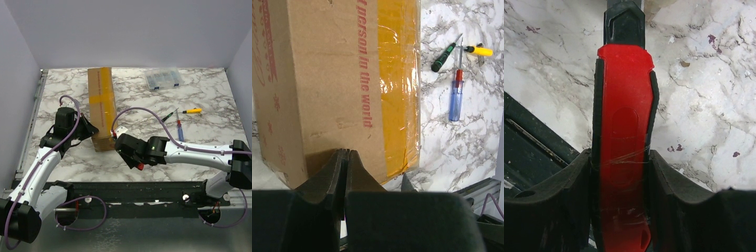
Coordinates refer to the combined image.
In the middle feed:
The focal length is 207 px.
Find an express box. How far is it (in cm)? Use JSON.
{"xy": [333, 79], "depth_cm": 13.4}
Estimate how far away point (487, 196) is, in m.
0.687
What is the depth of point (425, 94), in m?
0.431
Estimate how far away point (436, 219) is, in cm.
3.1
